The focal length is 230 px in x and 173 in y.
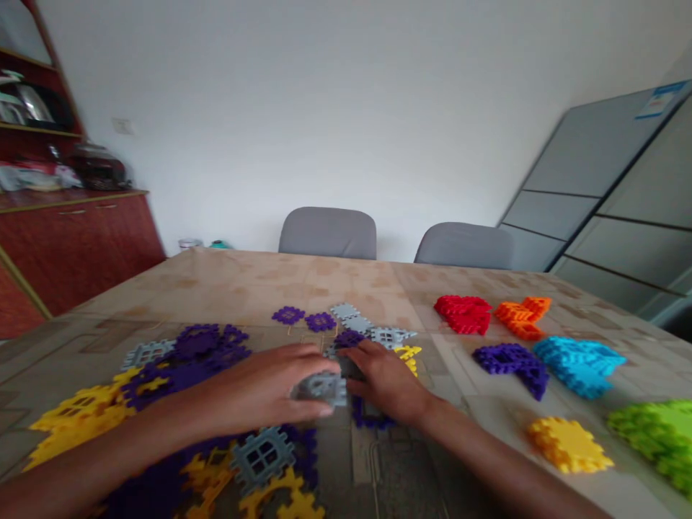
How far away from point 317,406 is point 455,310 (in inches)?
15.25

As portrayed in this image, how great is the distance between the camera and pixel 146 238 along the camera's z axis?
1.554 m

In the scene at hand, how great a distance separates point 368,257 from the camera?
1.014 m

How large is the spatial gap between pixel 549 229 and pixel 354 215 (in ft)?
4.513

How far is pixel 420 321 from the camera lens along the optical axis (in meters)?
0.484

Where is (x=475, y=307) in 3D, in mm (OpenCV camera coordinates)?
(294, 143, 502)

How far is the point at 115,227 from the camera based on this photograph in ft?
4.397

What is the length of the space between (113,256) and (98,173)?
23.57 inches

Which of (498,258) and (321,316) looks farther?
(498,258)

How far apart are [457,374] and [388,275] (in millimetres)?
378

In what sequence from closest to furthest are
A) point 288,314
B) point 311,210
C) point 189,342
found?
point 189,342, point 288,314, point 311,210

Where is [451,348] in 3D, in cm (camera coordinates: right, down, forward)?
(19.5, 21.8, 41.6)

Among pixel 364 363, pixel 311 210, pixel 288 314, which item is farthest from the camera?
pixel 311 210

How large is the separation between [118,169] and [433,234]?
1750 millimetres

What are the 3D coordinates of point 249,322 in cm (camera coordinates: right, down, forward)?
(-17.8, 15.4, 43.2)

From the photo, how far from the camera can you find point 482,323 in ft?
1.539

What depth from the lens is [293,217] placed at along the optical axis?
0.938 m

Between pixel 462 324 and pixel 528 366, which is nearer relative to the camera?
pixel 528 366

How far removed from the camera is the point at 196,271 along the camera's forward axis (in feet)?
1.997

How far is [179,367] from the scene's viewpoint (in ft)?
1.033

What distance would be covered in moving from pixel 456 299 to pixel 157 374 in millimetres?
540

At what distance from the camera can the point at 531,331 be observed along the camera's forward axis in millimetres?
461
